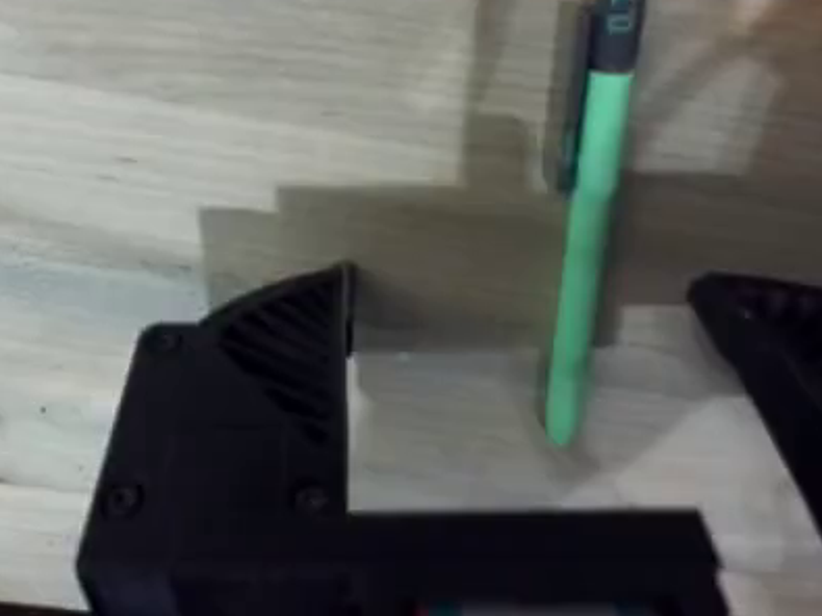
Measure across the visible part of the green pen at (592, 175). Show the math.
Physical span ≈ 1.4 cm
Opposite edges: (563, 171), (619, 179)
Apparent span = √((619 − 563)² + (179 − 171)²) = 57 px
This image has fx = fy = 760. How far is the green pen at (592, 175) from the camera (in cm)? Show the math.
Depth = focal length × physical span / apparent span = 760 × 1.4 / 57 = 18.7 cm
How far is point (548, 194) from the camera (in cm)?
20.0
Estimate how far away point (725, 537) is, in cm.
25.2
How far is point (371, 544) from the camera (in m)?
0.102
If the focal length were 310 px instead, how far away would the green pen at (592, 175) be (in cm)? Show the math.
Depth = focal length × physical span / apparent span = 310 × 1.4 / 57 = 7.6 cm
